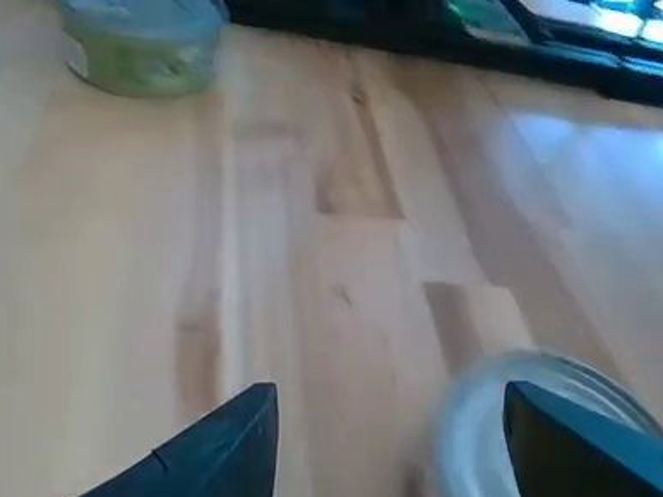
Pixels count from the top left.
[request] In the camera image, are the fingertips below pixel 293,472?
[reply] No
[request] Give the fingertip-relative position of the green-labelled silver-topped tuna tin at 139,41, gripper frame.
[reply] Left: 11.5 centimeters, up: 8.3 centimeters, forward: 20.9 centimeters
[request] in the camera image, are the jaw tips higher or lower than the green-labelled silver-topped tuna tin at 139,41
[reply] Lower
